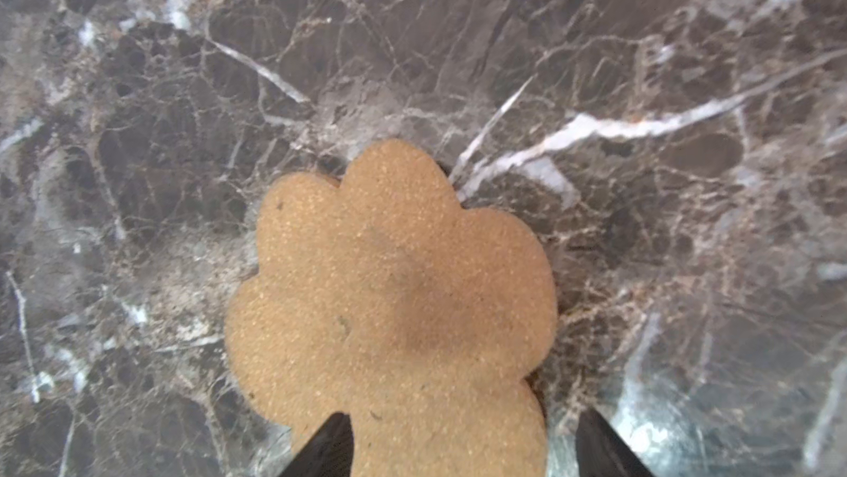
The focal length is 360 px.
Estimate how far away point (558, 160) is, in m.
0.111
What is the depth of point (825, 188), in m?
0.099
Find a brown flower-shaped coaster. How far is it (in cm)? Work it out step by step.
Position in the image: (392, 319)
Edges: (228, 357), (556, 317)
Span in pixels = sqrt((556 - 228)^2 + (357 - 317)^2) = 330 px
Physical span: about 11.6 cm
Distance = focal length * physical span / span in pixels = 360 * 11.6 / 330 = 12.7 cm
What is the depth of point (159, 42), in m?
0.135
